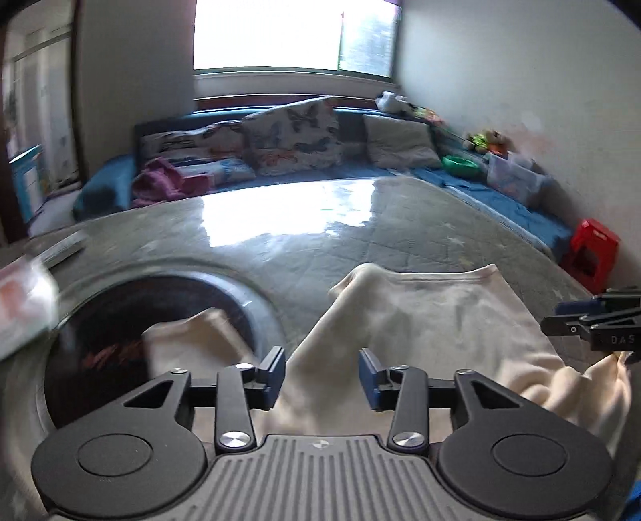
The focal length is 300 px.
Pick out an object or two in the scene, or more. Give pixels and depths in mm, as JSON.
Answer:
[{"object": "round dark inset", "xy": [132, 321], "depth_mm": 260}]

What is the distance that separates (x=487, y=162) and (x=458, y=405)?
2.280 m

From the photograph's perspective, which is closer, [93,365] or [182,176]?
[93,365]

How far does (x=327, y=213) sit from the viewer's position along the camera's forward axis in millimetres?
472

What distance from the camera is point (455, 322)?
0.277m

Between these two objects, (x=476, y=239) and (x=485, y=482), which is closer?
(x=485, y=482)

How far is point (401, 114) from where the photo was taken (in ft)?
6.826

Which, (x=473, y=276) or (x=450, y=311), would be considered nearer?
(x=450, y=311)

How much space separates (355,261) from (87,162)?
1964 millimetres

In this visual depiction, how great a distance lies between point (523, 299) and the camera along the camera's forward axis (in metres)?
0.326

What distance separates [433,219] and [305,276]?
28.7 cm

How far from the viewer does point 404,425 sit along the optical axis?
6.8 cm

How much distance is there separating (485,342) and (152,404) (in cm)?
27.8

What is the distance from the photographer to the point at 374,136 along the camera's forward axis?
196.0 centimetres

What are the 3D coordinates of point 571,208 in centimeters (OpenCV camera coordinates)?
(171.2, -51.1, 145.7)

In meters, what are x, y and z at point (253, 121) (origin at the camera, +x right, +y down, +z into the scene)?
(-0.408, -0.965, 1.562)

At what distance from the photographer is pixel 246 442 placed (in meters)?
0.061

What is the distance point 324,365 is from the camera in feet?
0.700
